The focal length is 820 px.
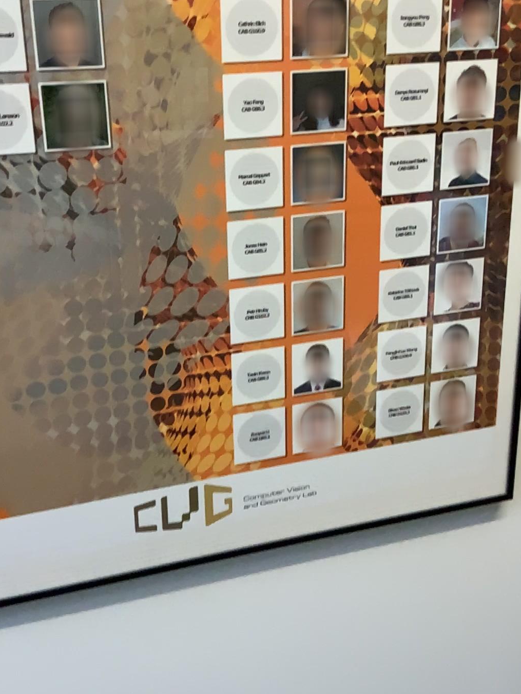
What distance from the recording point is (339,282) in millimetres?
1088

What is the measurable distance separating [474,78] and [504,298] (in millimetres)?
317

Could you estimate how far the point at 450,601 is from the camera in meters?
1.38

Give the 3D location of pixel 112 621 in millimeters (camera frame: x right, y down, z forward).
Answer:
(-209, 384, 1176)

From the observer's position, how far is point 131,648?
1204 mm

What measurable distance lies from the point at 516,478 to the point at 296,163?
2.14 ft

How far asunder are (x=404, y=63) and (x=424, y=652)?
0.94m

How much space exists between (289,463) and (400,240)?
0.34 meters

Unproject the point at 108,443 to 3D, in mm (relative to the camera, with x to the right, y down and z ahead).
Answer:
(-195, 124, 1056)

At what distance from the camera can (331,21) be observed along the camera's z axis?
37.8 inches

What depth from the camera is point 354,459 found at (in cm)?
120

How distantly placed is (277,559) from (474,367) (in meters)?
0.40

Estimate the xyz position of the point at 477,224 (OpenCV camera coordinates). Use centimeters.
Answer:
(30, -17, 113)

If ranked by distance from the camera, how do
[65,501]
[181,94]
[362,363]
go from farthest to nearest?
[362,363] > [65,501] > [181,94]

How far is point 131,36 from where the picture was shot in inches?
35.1

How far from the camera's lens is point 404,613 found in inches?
53.5

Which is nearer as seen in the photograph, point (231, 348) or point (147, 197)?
point (147, 197)

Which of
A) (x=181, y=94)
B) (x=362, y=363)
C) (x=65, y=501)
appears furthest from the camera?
(x=362, y=363)

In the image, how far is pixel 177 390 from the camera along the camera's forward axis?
106cm

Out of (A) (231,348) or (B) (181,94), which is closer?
(B) (181,94)

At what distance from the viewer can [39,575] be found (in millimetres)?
1089

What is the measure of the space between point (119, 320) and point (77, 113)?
26 centimetres
